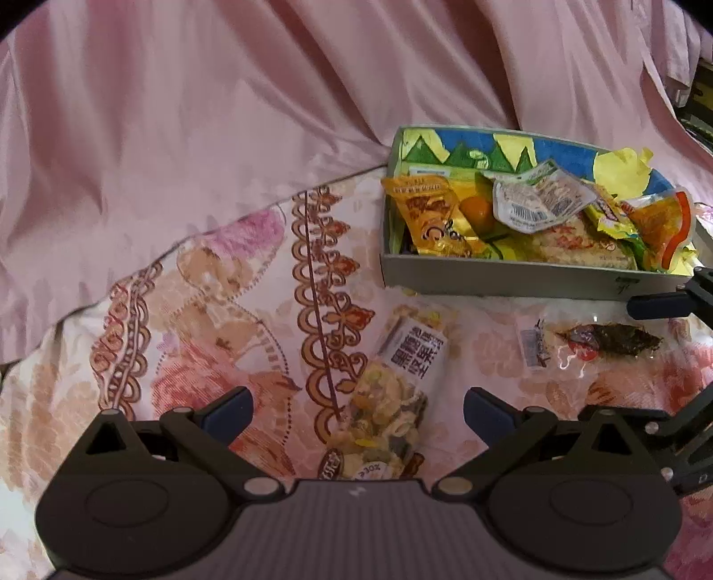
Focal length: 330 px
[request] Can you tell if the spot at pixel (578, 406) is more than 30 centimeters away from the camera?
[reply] nope
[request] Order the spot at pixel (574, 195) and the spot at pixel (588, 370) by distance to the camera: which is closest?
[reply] spot at pixel (588, 370)
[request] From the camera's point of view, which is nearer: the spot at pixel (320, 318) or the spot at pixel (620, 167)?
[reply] spot at pixel (320, 318)
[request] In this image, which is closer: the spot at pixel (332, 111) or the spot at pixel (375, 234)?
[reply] spot at pixel (375, 234)
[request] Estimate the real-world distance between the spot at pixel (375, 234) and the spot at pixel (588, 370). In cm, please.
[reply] 19.7
